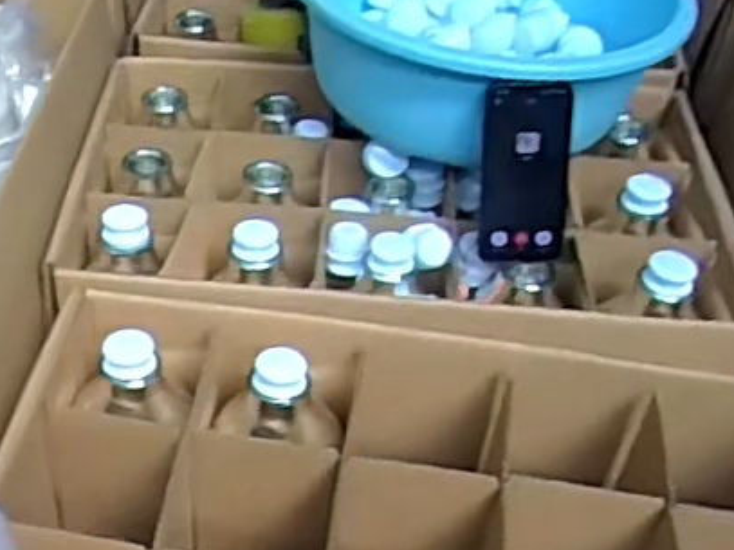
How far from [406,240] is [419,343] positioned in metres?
0.092

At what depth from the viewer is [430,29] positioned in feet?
3.148

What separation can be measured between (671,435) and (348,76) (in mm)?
406

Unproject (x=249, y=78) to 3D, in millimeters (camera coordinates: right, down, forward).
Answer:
(-111, -184, 1031)

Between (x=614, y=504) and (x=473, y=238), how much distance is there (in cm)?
24.3

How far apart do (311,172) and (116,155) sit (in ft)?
0.617

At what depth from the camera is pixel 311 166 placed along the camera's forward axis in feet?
3.225

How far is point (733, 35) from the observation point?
42.44 inches

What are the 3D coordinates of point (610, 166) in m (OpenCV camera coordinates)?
(0.207, -0.091, 0.969)

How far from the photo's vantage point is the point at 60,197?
0.900 meters

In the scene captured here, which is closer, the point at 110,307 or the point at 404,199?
the point at 110,307

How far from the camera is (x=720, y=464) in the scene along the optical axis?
889mm

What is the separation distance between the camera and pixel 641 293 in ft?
3.020

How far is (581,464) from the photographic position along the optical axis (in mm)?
928

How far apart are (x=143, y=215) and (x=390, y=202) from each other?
8.77 inches

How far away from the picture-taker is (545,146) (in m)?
0.850

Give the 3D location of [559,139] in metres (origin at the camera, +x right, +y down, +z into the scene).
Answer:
(0.144, -0.101, 0.850)

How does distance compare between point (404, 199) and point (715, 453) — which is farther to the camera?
point (404, 199)

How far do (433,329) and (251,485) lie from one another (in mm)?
187

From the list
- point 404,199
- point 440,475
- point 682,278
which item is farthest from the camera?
point 404,199

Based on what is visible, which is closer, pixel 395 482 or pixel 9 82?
pixel 395 482

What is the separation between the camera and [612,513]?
0.808 metres

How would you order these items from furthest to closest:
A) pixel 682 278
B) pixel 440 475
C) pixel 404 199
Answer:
1. pixel 404 199
2. pixel 682 278
3. pixel 440 475
